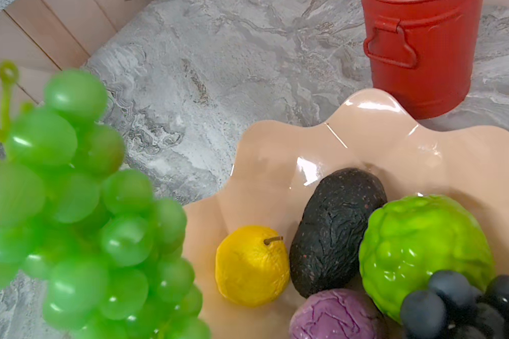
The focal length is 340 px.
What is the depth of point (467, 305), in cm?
14.2
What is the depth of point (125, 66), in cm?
54.0
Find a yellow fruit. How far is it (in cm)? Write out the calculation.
Location: (253, 257)
Edges: (215, 265), (288, 265)
Apparent size = 288 − 215 = 73 px
True size ≈ 4.8 cm
Depth = focal length × true size ÷ apparent size = 340 × 4.8 ÷ 73 = 22.4 cm
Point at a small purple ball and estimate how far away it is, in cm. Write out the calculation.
Location: (337, 325)
Edges: (289, 336), (383, 328)
Apparent size = √((383 − 289)² + (336 − 328)²) = 94 px
True size ≈ 5.3 cm
Depth = focal length × true size ÷ apparent size = 340 × 5.3 ÷ 94 = 19.2 cm
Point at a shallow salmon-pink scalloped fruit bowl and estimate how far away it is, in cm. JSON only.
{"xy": [463, 164], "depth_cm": 22.8}
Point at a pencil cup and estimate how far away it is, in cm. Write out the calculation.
Location: (422, 33)
Edges: (368, 56), (476, 39)
Apparent size = √((476 − 368)² + (56 − 39)²) = 109 px
True size ≈ 8.4 cm
Depth = focal length × true size ÷ apparent size = 340 × 8.4 ÷ 109 = 26.2 cm
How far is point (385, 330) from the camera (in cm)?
19.5
